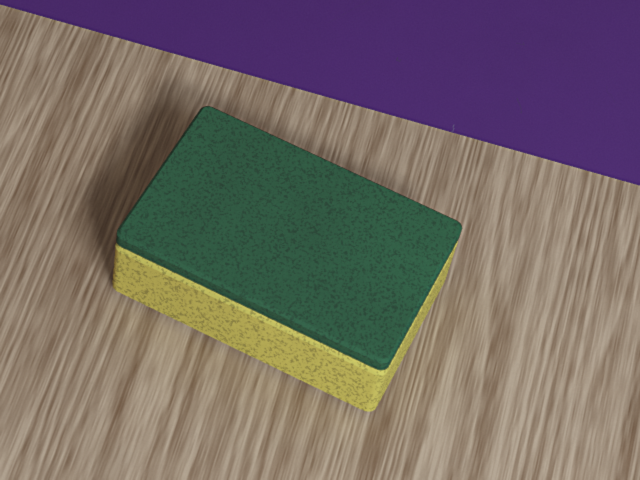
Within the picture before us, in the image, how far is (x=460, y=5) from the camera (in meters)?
0.706

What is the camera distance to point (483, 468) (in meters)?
0.597

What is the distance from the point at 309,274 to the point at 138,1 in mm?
147

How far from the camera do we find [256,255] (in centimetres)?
59.2

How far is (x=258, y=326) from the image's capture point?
0.592 m

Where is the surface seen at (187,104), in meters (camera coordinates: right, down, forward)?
(-0.044, -0.045, 0.662)

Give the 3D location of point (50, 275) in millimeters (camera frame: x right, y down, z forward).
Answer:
(-84, 11, 616)

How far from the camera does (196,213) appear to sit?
598 mm

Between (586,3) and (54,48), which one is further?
(586,3)

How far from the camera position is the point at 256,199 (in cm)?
60.4

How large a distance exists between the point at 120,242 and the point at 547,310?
0.141 meters

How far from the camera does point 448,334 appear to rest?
0.623 metres

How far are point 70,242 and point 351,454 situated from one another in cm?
11.3

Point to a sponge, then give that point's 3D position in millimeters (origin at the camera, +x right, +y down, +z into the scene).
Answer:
(285,256), at (-10, 5, 593)

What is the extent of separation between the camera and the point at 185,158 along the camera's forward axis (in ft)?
2.000

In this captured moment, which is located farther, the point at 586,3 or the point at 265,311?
the point at 586,3

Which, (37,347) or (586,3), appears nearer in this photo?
(37,347)

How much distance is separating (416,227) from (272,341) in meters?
0.057
